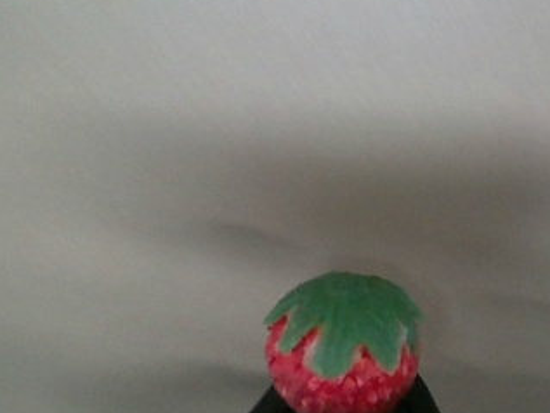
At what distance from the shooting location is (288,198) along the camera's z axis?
171 millimetres

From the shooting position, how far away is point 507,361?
6.72 inches

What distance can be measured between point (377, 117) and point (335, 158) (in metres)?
0.015

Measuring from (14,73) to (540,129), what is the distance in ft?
0.428

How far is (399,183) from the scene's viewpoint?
0.165 meters

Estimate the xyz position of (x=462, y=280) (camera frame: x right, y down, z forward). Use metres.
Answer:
(0.048, 0.019, 0.168)

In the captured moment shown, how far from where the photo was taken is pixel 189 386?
188mm

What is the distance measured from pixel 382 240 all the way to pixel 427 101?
37 millimetres

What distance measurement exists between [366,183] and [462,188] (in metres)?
0.024

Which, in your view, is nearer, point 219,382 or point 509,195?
point 509,195

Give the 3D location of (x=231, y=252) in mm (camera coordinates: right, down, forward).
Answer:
(-10, 11, 177)

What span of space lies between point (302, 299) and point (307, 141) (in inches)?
1.65

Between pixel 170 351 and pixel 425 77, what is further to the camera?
pixel 170 351

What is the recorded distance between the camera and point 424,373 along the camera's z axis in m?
0.175

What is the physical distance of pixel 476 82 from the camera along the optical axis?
0.156 meters

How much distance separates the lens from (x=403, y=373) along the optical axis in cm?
13.5

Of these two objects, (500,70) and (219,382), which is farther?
(219,382)

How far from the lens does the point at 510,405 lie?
6.82 inches

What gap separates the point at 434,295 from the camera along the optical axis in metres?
0.170

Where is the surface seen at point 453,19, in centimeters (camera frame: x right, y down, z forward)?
(4.2, -4.5, 15.4)
